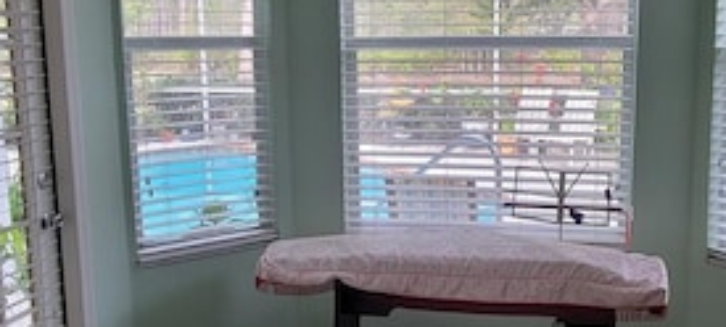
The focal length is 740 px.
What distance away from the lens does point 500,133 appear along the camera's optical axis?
328 centimetres

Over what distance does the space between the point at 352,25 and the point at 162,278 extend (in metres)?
1.38

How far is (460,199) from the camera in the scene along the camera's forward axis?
3.38 metres

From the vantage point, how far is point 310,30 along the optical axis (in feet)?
11.2

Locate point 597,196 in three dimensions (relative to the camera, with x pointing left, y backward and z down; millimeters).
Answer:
(-1048, -3197, 145)

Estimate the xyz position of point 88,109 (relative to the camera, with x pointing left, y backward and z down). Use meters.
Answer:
(1.02, -2.94, -0.21)

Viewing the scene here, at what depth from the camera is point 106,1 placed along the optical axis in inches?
118

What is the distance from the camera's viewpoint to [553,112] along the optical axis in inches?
126

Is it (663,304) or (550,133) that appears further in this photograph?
(550,133)

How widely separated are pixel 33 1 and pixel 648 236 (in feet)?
8.49

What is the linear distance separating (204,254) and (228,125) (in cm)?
58

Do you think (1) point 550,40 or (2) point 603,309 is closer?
(2) point 603,309

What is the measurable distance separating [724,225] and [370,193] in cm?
156

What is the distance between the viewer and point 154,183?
3.27 metres

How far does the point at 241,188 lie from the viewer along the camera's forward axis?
346 centimetres

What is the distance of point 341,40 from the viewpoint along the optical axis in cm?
340

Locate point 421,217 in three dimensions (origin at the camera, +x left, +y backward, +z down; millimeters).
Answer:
(-284, -3450, 249)

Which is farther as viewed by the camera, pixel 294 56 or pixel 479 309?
pixel 294 56

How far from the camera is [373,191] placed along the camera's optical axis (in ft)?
11.5

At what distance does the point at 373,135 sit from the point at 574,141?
0.92m

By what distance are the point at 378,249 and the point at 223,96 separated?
3.35 ft
